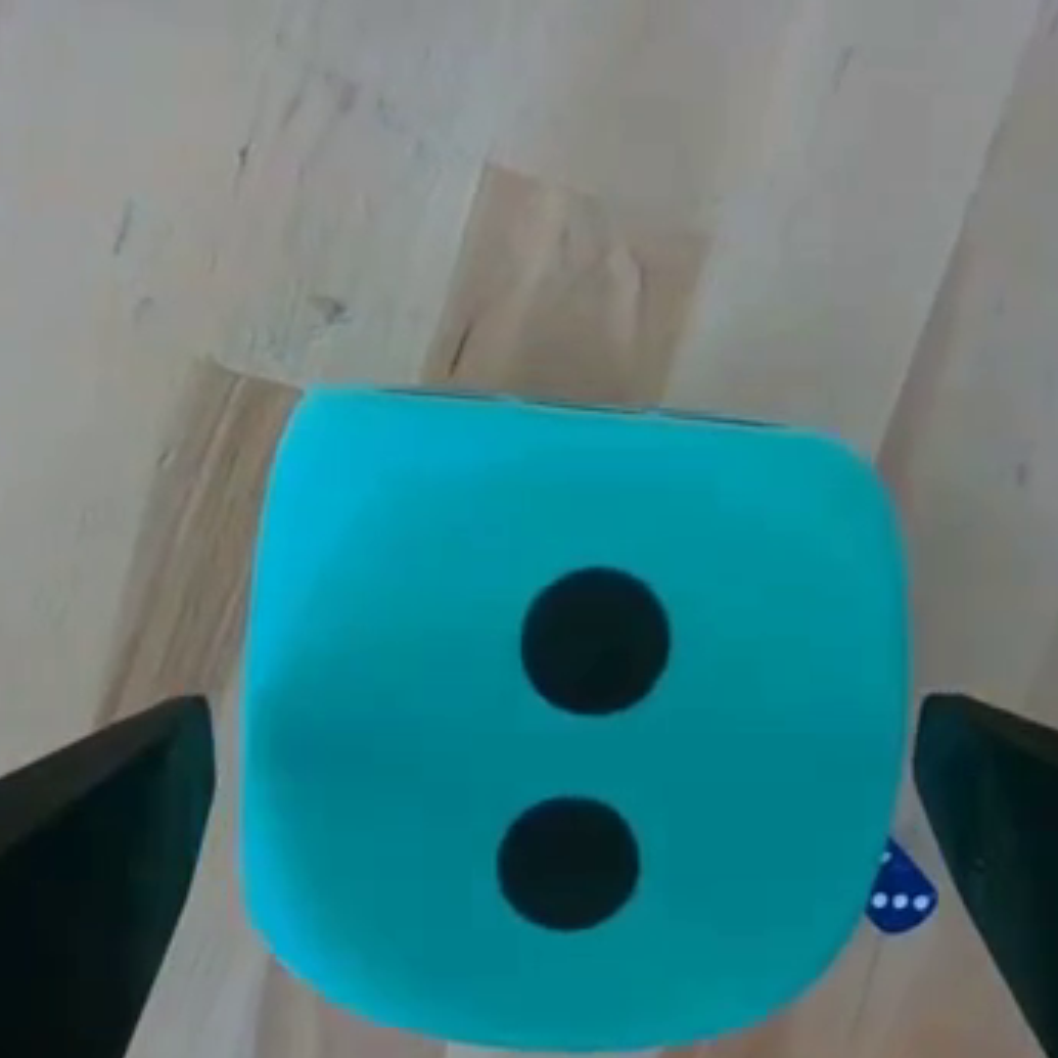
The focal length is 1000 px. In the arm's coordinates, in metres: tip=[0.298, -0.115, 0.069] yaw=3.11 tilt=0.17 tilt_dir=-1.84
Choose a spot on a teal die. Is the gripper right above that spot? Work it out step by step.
Teal die: pixel (565, 749)
Going straight down, the gripper lands at: (569, 722)
Error right in the image ≈ 0.000 m
Error up in the image ≈ -0.003 m
Image right, in the arm's axes = (cos(yaw), sin(yaw)) = (cos(3.11), sin(3.11)) = (-1.000, 0.032)
Image up, in the arm's axes = (-sin(yaw), cos(yaw)) = (-0.032, -1.000)
Move = error right × image right + error up × image up = 0.000 × (-1.000, 0.032) + (-0.003) × (-0.032, -1.000) = (0.000, 0.003) m
Target = tip + move = (0.298, -0.115) + (0.000, 0.003) = (0.298, -0.112) m
Length of the move = √(0.000² + 0.003²) = 0.003 m
Lined up (within 0.02 m)? 0.003 < 0.02, so yes
